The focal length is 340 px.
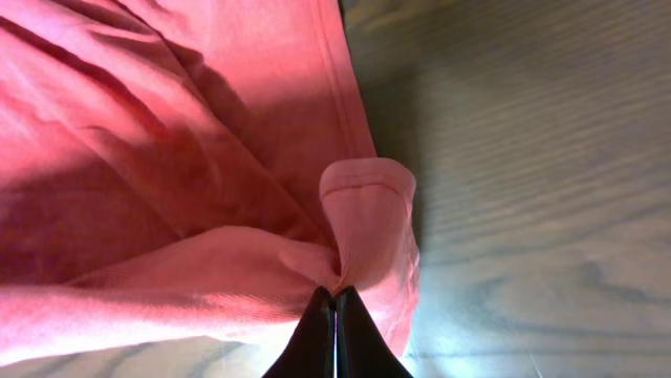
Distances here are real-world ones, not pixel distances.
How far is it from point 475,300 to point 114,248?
0.898 ft

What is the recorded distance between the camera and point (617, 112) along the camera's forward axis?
200 mm

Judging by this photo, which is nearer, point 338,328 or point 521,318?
point 338,328

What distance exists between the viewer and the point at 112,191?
0.854 feet

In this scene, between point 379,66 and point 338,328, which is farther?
point 379,66

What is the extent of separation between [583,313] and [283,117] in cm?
24.0

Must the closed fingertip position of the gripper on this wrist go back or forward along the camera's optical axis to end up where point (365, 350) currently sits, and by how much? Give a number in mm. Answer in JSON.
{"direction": "back", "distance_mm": 35}

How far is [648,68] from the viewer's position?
0.636ft

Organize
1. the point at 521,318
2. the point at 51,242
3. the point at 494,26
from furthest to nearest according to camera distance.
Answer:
the point at 51,242 → the point at 521,318 → the point at 494,26

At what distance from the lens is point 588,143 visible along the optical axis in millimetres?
206

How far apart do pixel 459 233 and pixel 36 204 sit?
1.084ft

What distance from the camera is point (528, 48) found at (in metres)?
0.203

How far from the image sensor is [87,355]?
30.4 cm

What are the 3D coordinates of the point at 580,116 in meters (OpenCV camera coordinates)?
(0.150, -0.043, 0.204)

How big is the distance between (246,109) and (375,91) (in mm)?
90

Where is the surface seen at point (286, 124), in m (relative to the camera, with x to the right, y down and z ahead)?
(-0.032, -0.044, 0.236)

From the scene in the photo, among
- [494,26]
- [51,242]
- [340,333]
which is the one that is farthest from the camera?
[51,242]

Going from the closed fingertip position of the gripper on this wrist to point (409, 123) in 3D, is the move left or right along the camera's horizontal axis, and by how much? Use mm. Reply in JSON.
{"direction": "right", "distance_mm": 51}

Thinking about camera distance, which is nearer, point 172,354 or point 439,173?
point 439,173

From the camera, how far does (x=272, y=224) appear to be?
24.1cm

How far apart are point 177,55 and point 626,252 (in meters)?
0.324

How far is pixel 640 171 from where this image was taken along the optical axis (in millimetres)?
203

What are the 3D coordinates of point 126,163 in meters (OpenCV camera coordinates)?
(-0.151, -0.018, 0.248)

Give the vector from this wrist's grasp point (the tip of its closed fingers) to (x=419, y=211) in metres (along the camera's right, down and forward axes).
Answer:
(0.060, -0.019, 0.136)

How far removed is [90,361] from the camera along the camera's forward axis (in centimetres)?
30.5

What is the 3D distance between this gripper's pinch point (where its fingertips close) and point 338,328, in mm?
22

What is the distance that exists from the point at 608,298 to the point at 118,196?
352mm
